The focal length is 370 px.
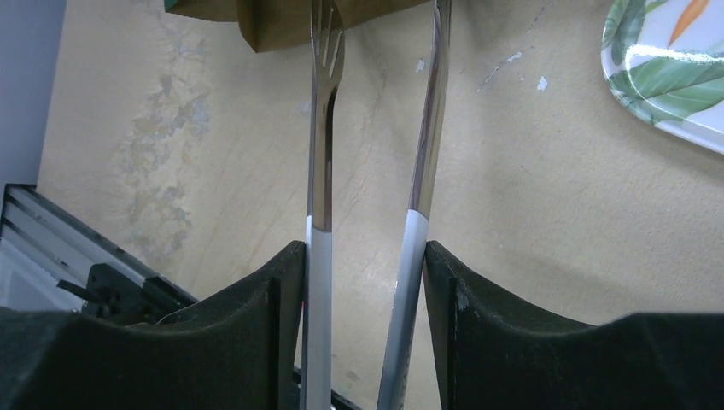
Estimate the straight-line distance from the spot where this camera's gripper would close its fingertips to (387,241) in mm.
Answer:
92

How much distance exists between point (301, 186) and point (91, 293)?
0.244 m

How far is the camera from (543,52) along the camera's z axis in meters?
0.198

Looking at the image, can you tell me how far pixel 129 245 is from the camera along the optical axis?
353 millimetres

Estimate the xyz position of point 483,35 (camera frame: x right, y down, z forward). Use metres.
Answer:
(0.066, -0.100, 0.211)

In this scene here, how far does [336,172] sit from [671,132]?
7.19 inches

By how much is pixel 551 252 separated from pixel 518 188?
0.128 ft

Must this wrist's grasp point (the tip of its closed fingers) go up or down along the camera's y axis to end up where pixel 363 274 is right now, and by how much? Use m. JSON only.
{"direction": "down", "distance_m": 0.028}

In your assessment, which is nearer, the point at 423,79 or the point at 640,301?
the point at 640,301

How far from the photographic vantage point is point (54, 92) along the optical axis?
40.2 cm

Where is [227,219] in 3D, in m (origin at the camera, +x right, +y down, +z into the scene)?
(-0.115, 0.008, 0.299)

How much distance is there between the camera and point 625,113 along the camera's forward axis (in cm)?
18.3

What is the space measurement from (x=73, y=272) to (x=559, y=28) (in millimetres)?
488

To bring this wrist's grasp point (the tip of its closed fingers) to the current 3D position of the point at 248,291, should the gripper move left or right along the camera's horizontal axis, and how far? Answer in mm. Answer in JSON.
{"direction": "left", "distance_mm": 29}

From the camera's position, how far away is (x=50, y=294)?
0.401 metres

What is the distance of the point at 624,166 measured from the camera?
18.4 cm

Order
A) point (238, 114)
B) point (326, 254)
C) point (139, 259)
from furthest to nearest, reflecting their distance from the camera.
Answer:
1. point (139, 259)
2. point (238, 114)
3. point (326, 254)

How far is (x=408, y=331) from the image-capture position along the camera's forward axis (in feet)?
0.453

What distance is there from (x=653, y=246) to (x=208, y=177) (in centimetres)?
30.5

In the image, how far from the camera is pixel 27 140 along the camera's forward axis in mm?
431

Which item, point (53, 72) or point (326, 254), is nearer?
point (326, 254)

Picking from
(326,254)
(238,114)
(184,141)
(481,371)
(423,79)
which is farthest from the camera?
(184,141)

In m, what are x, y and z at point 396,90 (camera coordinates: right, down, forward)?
(0.018, -0.075, 0.234)

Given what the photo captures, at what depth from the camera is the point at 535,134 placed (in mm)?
201

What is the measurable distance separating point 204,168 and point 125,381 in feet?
0.956

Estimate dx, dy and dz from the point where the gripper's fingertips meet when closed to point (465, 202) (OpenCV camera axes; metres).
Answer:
(0.059, -0.020, 0.069)

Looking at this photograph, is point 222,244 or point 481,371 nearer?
point 481,371
